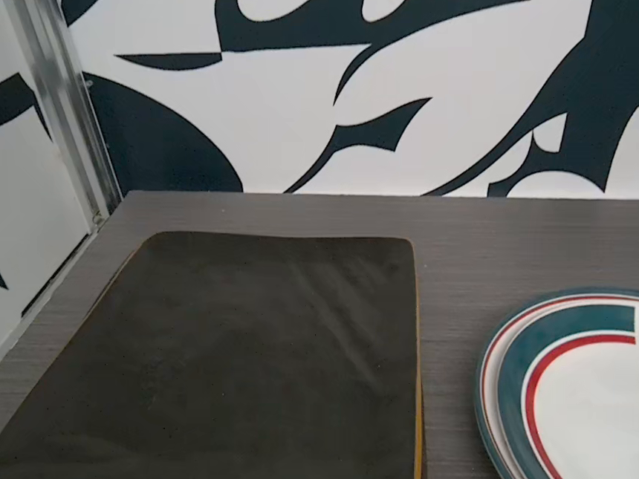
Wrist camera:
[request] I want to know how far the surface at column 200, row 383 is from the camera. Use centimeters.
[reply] 27.0 cm, roughly.
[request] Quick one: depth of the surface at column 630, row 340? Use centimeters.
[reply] Roughly 31.1 cm.
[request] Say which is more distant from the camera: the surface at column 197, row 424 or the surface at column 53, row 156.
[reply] It's the surface at column 53, row 156.
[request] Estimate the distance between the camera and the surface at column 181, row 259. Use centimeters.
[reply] The surface at column 181, row 259 sits about 36.2 cm away.
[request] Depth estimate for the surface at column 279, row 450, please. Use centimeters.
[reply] 23.2 cm.
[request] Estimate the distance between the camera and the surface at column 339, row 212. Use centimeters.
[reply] Estimated at 48.1 cm.
